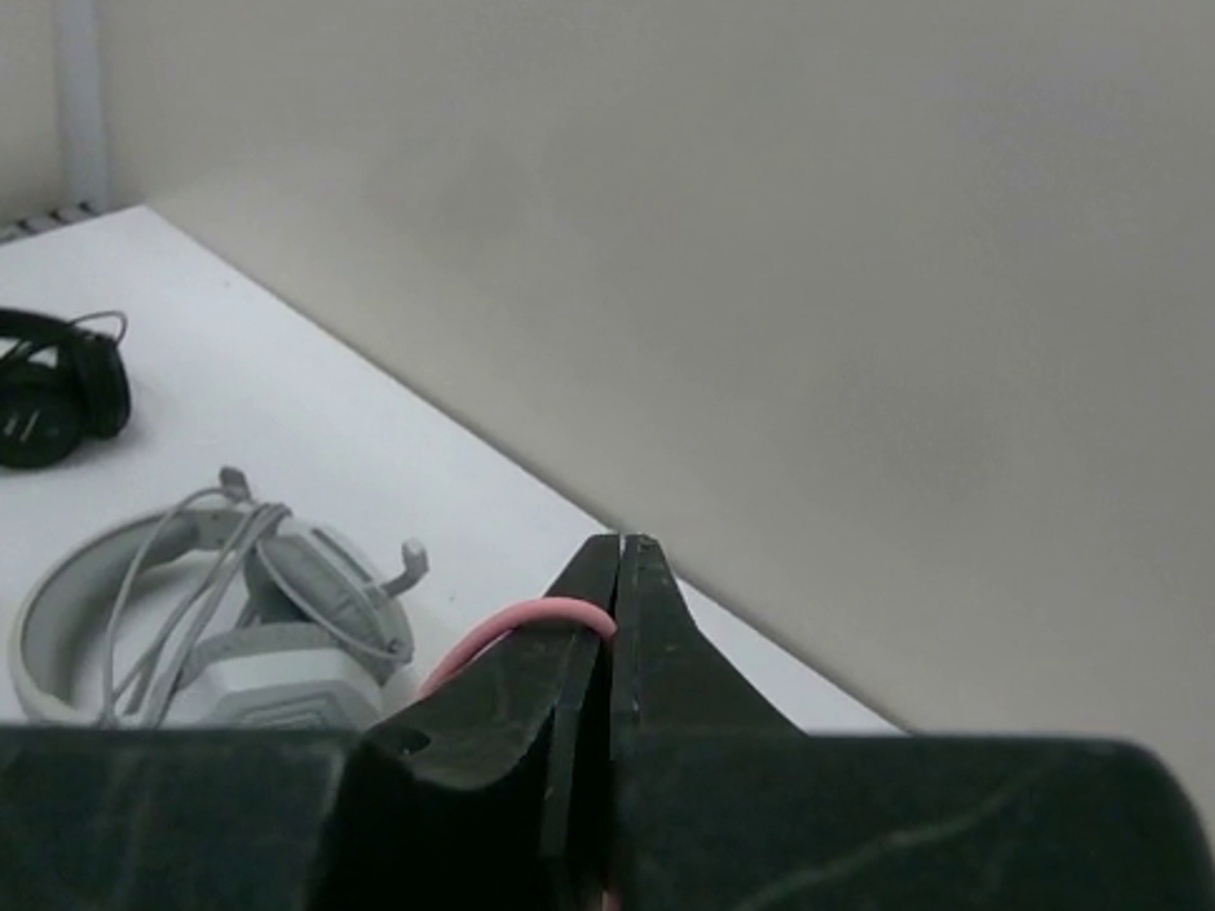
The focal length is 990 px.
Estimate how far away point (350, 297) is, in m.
0.825
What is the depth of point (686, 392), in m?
0.695
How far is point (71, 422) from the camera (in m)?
0.646
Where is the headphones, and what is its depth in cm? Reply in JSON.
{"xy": [317, 641], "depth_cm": 52.2}
